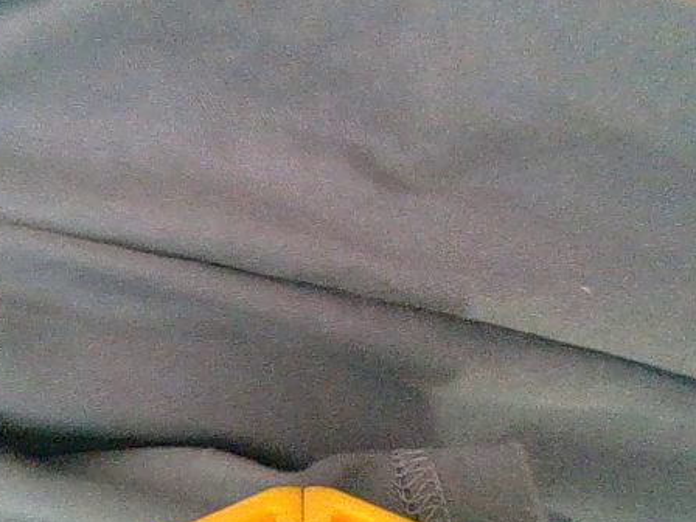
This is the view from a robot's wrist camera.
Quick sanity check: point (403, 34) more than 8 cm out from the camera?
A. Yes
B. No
A.

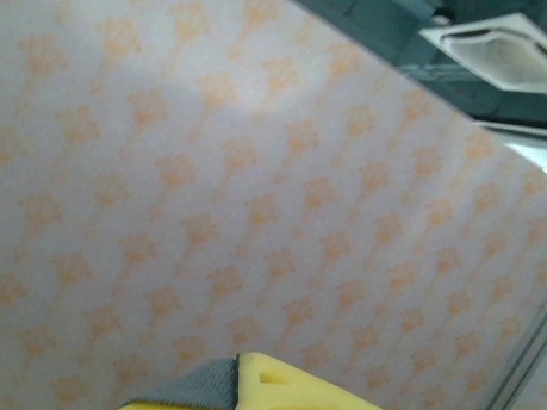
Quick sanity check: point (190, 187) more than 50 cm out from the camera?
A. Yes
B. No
A.

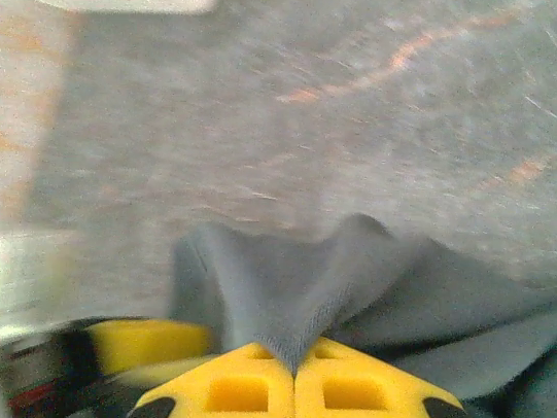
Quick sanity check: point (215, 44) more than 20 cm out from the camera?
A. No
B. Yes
B.

